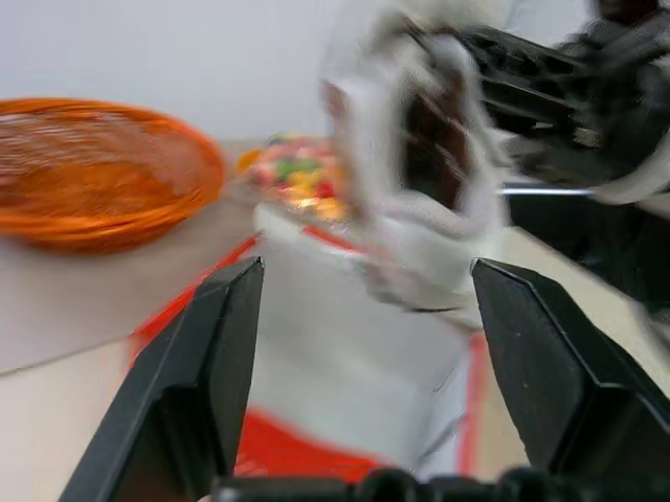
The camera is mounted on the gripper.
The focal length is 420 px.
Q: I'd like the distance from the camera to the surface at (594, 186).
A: 16.4 cm from the camera.
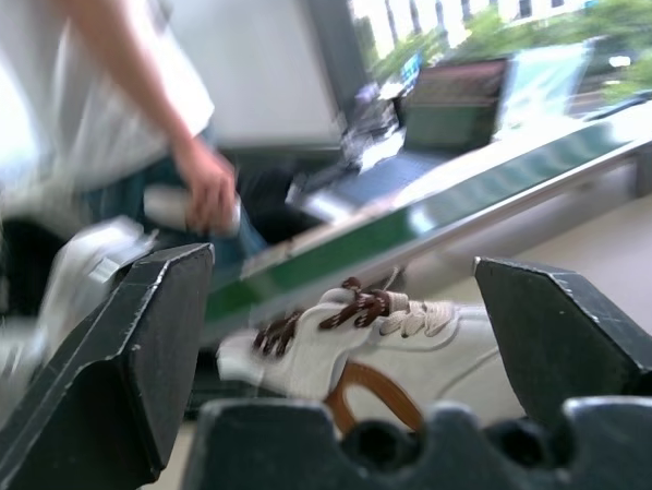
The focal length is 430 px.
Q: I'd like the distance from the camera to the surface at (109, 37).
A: 52.9 cm from the camera.
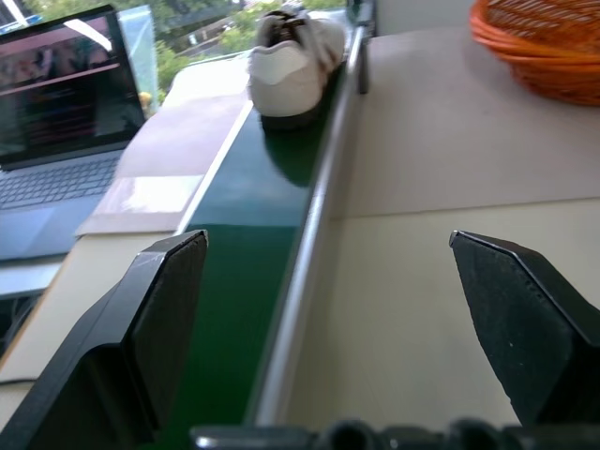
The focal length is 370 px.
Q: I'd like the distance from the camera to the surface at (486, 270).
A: 8.6 cm from the camera.
